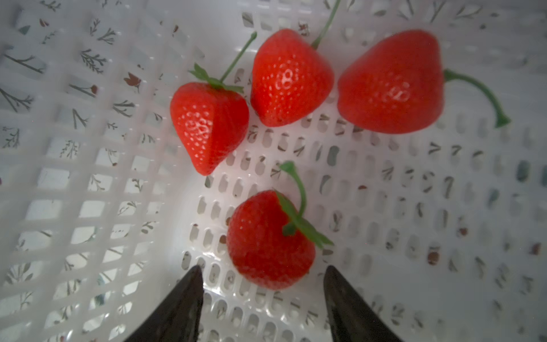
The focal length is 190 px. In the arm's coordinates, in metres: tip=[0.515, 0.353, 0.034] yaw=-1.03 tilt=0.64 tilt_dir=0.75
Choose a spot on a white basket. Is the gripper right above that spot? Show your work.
White basket: pixel (397, 181)
Spot straight below the gripper: (269, 267)
Error right in the picture ≈ 0.068 m
Error up in the picture ≈ 0.045 m
Picture right, in the arm's axes = (cos(yaw), sin(yaw)) = (cos(-1.03), sin(-1.03)) = (0.515, -0.857)
Picture up, in the arm's axes = (-sin(yaw), cos(yaw)) = (0.857, 0.515)
Move = error right * picture right + error up * picture up = 0.068 * (0.515, -0.857) + 0.045 * (0.857, 0.515) = (0.074, -0.035) m
New position = tip + move = (0.515, 0.353) + (0.074, -0.035) = (0.589, 0.318) m
Length of the move = sqrt(0.074^2 + (-0.035)^2) = 0.082 m
Lined up (within 0.02 m)? 0.082 >= 0.02, so no
